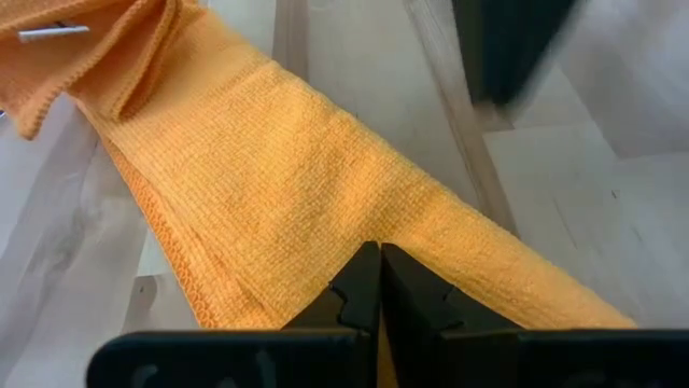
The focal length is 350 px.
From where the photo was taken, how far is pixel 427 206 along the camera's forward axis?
4.46 inches

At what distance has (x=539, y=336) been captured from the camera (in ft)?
0.114

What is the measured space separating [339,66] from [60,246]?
0.138 m

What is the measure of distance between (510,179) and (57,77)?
181 millimetres

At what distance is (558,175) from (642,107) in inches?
1.98

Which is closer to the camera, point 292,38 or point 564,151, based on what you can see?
point 564,151

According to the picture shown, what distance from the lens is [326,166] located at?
0.411ft

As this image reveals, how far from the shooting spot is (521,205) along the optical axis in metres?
0.120

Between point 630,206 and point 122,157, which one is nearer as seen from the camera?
point 630,206

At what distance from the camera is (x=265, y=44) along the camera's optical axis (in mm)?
183

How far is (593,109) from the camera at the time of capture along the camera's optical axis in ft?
0.452

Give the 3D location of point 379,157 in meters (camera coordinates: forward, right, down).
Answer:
(0.123, 0.011, -0.014)

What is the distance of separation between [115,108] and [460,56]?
6.12 inches

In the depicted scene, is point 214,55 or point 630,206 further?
point 214,55

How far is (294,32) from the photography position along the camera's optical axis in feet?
0.610

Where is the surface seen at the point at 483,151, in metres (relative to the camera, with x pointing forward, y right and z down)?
(0.133, 0.052, -0.018)

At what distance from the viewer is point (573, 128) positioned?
134mm
